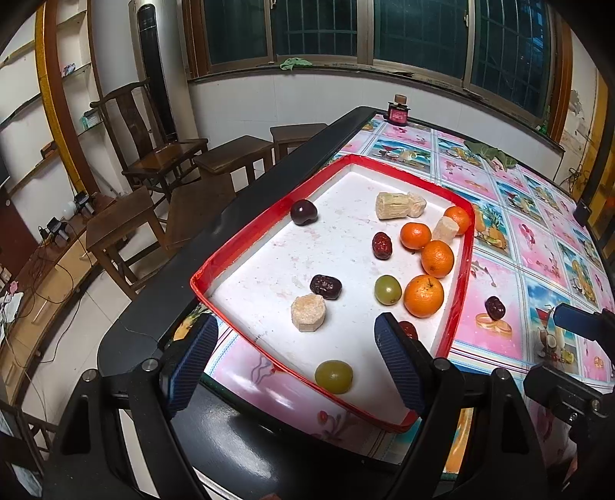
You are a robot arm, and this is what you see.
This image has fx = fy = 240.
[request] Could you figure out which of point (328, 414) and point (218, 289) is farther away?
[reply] point (218, 289)
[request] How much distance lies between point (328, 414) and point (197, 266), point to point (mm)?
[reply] 185 millimeters
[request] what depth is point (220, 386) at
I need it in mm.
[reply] 152 millimeters
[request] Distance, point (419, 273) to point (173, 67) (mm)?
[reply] 1944 millimeters
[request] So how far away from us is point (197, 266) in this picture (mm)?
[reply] 232 millimeters
